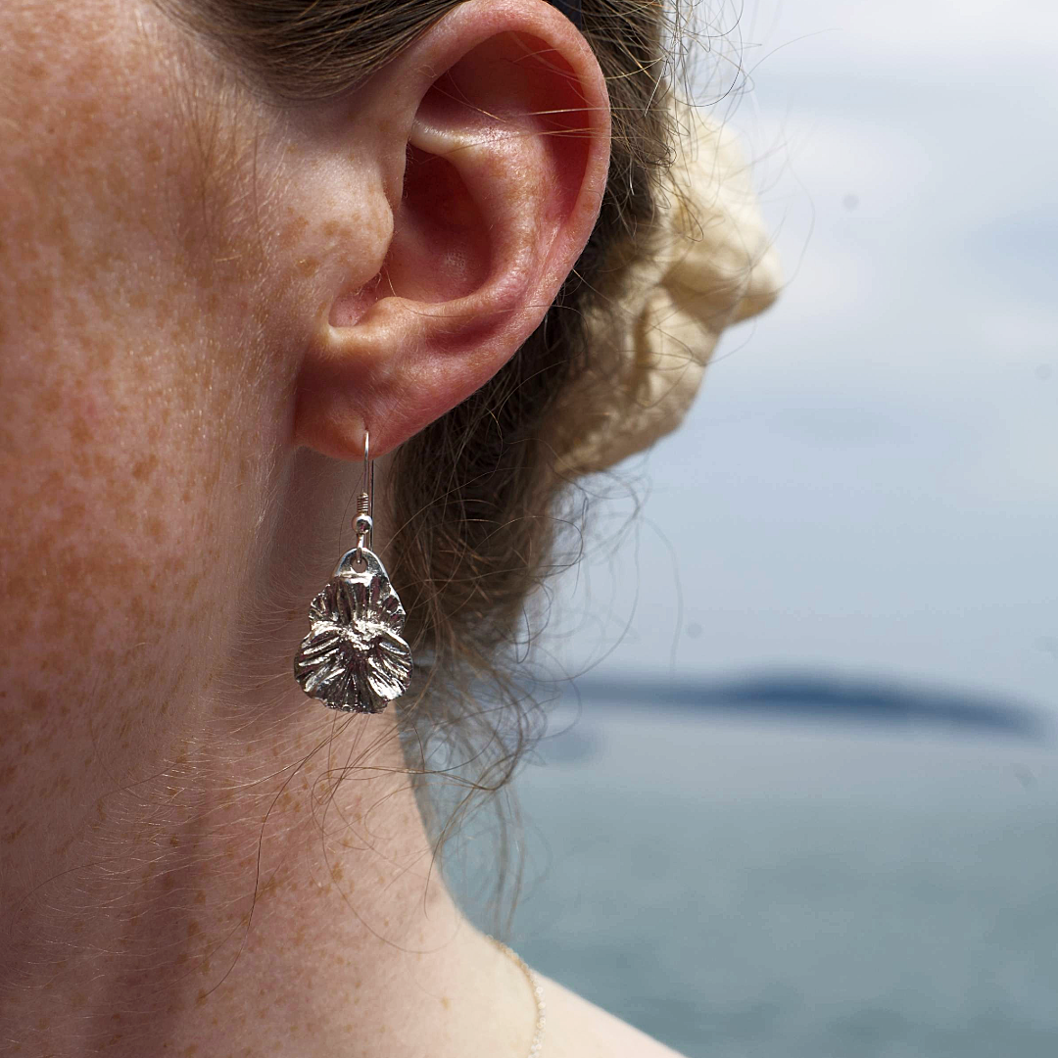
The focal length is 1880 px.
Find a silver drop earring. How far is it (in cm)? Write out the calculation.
Pixel: (356, 626)
Edges: (349, 711), (366, 432)
Apparent span = sqrt((366 - 349)**2 + (711 - 432)**2) = 280 px
Physical span ~ 3.7 cm
Depth = focal length * physical span / apparent span = 1880 * 3.7 / 280 = 24.8 cm
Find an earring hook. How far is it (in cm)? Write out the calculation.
Pixel: (365, 501)
Edges: (360, 557), (366, 427)
Apparent span = sqrt((366 - 360)**2 + (557 - 427)**2) = 130 px
Physical span ~ 1.7 cm
Depth = focal length * physical span / apparent span = 1880 * 1.7 / 130 = 24.6 cm
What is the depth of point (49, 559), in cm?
22.3
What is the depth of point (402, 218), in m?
0.25
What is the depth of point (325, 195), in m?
0.23
